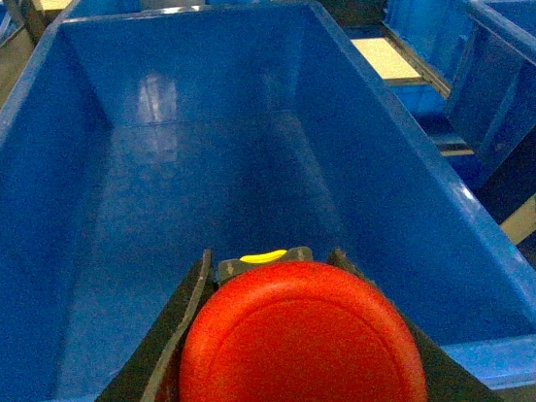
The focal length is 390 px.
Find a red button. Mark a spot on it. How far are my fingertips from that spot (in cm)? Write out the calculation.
Where the fingertips would meet: at (268, 273), depth ≈ 10.0 cm
Red button: at (303, 342), depth ≈ 6.2 cm
Ahead = object depth - fingertip depth = 6.2 - 10.0 = -3.8 cm
Right of the fingertips ≈ 0.2 cm
Down from the fingertips ≈ 0.2 cm
Total distance = sqrt(ahead^2 + right^2 + down^2) = sqrt((-3.8)^2 + 0.2^2 + 0.2^2) = 3.8 cm
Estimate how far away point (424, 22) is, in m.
0.78
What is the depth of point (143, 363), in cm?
6.2
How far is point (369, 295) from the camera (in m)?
0.07
